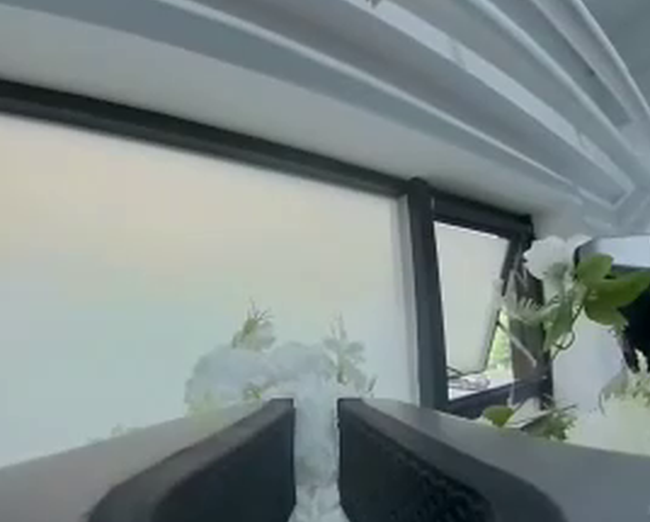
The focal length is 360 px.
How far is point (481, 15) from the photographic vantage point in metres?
0.800

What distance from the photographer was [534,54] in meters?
0.929

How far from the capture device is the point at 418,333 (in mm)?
1269

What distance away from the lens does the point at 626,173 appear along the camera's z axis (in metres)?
1.781

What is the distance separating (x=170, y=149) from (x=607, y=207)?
2.554m

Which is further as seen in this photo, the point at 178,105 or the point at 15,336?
the point at 178,105

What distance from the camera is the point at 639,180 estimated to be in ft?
6.175

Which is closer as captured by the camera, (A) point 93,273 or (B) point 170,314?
(A) point 93,273

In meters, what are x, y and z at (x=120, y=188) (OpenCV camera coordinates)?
(-0.526, -0.180, 0.846)

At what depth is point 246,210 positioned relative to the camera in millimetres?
1042

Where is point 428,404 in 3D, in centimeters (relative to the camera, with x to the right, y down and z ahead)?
(35.1, 49.1, 120.8)

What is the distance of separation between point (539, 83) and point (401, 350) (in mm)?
1032

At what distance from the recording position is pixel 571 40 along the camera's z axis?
0.861m

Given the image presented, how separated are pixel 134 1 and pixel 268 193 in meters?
0.638

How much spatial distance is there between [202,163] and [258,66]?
356mm

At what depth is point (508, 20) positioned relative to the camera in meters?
0.823

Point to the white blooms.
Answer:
(299, 384)

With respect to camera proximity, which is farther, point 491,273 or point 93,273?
point 491,273
